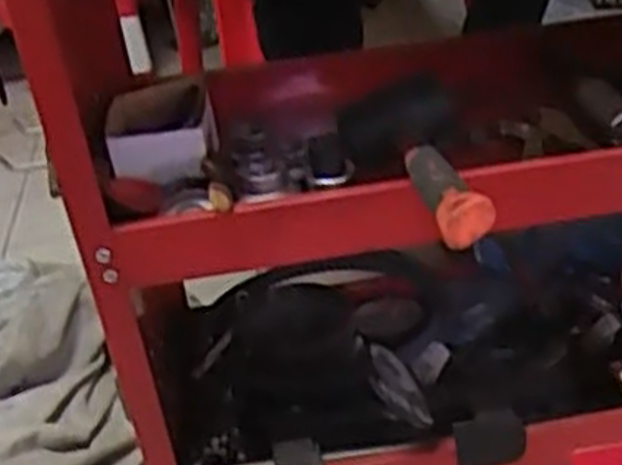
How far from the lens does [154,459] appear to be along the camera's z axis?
1.003 m

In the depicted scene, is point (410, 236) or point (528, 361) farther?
point (528, 361)

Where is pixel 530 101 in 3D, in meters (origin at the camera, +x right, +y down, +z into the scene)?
(0.234, -0.140, 1.101)

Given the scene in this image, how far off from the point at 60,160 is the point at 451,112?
393 mm

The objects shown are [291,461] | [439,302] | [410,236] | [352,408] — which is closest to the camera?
[410,236]

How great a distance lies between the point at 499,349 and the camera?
3.942 feet

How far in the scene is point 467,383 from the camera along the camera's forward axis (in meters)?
1.130

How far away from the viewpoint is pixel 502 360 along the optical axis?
3.899 feet

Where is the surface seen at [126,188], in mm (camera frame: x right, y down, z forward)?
(-161, -37, 965)

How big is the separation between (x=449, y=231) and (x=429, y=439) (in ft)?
1.149

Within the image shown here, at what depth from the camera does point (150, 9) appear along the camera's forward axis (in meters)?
2.755

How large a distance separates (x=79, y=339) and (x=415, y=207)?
2.095 ft

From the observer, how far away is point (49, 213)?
1.851 meters

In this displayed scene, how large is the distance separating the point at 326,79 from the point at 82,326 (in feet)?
1.436

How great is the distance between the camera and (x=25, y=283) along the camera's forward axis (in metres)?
1.468

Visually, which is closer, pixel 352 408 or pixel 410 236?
pixel 410 236

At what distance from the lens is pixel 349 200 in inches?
34.01

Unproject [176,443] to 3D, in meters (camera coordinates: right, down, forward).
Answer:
(-0.133, 0.211, 1.047)

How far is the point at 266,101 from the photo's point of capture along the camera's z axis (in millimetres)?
1274

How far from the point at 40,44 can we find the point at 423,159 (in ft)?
0.983

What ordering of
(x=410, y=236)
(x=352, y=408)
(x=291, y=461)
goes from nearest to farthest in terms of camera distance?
(x=410, y=236) < (x=291, y=461) < (x=352, y=408)

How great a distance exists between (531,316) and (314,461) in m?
0.381
